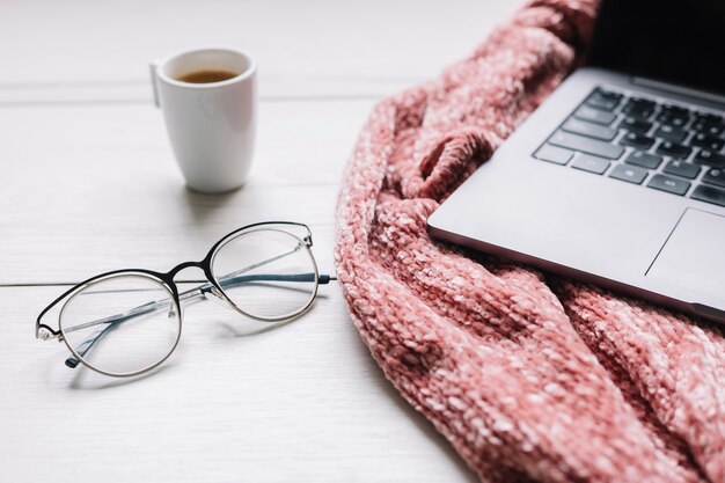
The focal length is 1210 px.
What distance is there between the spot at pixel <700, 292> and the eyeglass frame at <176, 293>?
23.2 cm
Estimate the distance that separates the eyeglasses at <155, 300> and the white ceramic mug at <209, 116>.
10.5 cm
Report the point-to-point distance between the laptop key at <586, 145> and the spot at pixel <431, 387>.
18.5 cm
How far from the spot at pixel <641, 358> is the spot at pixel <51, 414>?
25.0 cm
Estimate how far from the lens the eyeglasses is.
56.8 cm
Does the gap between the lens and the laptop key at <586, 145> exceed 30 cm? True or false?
True
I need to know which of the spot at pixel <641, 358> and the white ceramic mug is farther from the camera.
The white ceramic mug
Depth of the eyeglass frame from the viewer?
55.1 cm
